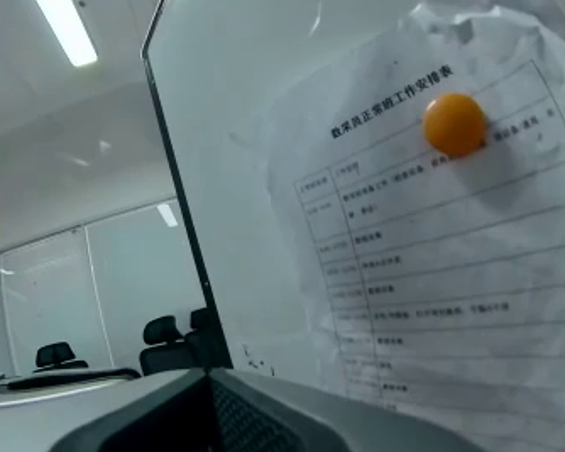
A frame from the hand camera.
What is the distance between the camera and the point at (339, 271)?
A) 174 mm
B) 112 mm
A
Which is further into the scene, the point at (312, 322) or the point at (401, 288)?
A) the point at (312, 322)
B) the point at (401, 288)
A
Say how much deeper the point at (320, 322) sits than the point at (427, 278).
A) 49 mm
B) 27 mm
C) 15 mm
D) 89 mm
A
Which one is less deep in the scene, the point at (34, 175) or the point at (237, 280)?
A) the point at (34, 175)
B) the point at (237, 280)
B
